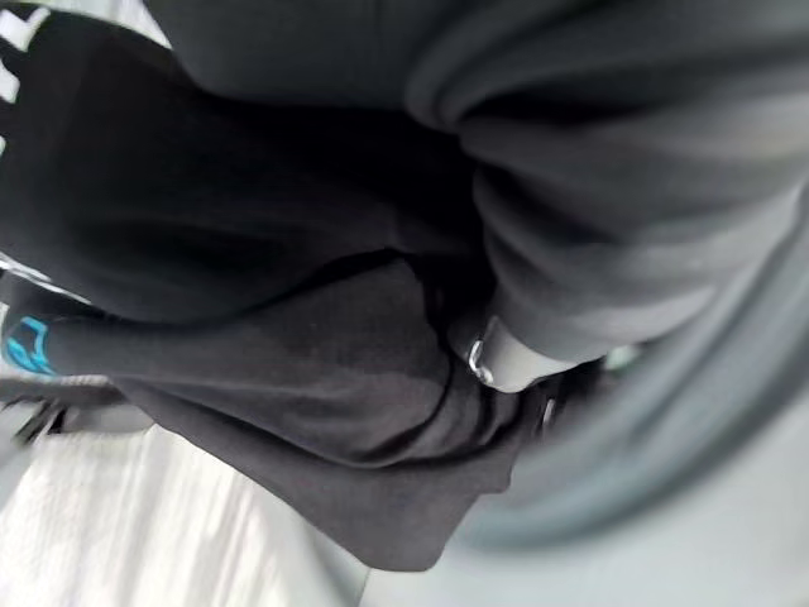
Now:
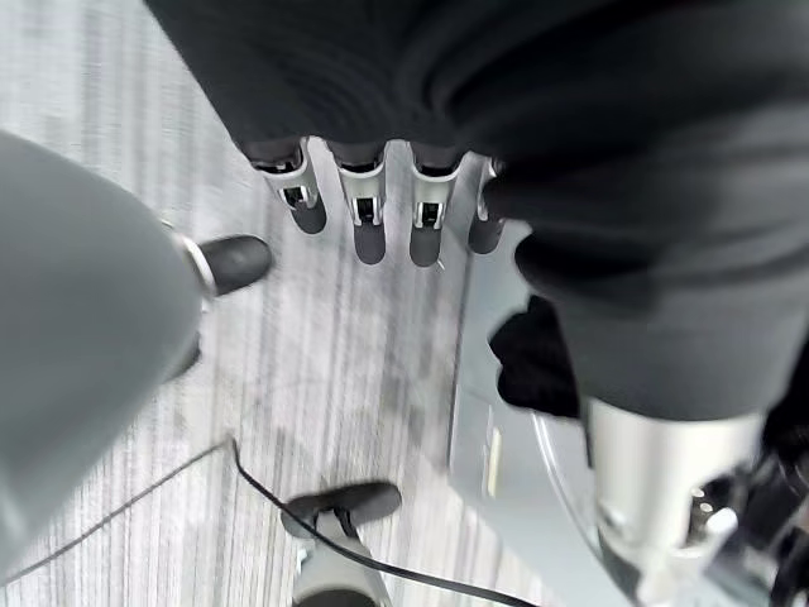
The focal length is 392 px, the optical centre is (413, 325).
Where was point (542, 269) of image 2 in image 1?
on the gripper
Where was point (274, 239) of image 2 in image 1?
out of view
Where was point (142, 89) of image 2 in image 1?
out of view
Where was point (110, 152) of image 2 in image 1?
out of view
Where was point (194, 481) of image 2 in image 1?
out of view
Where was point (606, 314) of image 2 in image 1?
on the gripper
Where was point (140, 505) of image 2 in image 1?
out of view
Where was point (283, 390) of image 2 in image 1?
out of view
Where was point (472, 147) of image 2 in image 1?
on the gripper
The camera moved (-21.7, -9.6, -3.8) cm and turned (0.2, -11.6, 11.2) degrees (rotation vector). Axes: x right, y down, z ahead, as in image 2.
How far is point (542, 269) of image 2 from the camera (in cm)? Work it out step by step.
In image 1: it moves with the camera, so can't triangulate
Depth ≈ 7.2 cm
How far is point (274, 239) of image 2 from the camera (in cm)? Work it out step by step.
In image 1: out of view, so can't triangulate
Depth ≈ 53.3 cm
